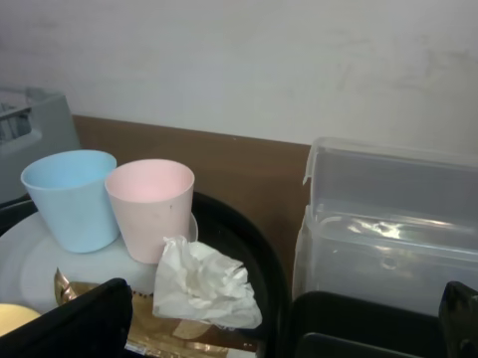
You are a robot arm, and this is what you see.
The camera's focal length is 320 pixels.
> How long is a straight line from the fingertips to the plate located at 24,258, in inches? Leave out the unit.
13.0
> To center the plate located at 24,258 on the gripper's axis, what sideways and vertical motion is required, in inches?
left: 9.9 / down: 5.0
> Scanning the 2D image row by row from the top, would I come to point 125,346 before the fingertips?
No
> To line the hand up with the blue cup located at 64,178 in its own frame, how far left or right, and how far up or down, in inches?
left: 8.6 / down: 2.4
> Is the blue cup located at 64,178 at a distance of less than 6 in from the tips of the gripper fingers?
No
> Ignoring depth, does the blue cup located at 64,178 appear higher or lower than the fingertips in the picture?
Higher
